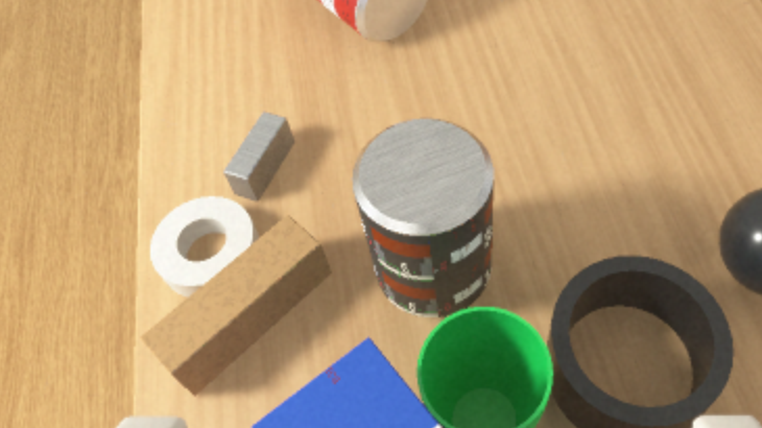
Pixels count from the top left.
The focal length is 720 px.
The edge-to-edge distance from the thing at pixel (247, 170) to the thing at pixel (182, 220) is 1.3 cm.
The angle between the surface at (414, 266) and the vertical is 0 deg.
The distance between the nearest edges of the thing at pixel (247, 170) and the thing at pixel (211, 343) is 4.8 cm.
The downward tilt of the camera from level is 58 deg.
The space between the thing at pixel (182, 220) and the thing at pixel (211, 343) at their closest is 0.7 cm.
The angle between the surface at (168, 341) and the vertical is 90 deg.
